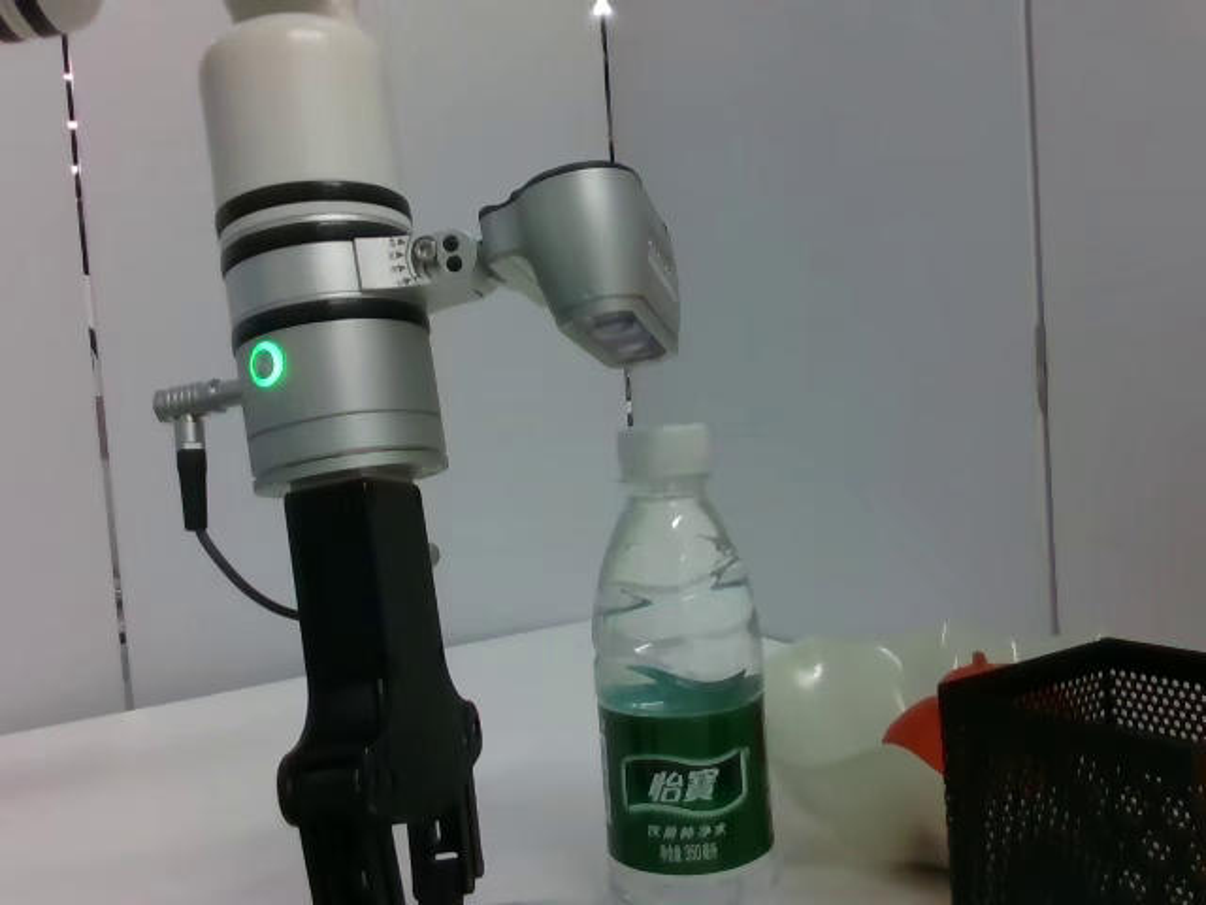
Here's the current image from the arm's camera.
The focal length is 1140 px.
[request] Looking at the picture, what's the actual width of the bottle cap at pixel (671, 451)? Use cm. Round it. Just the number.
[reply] 2
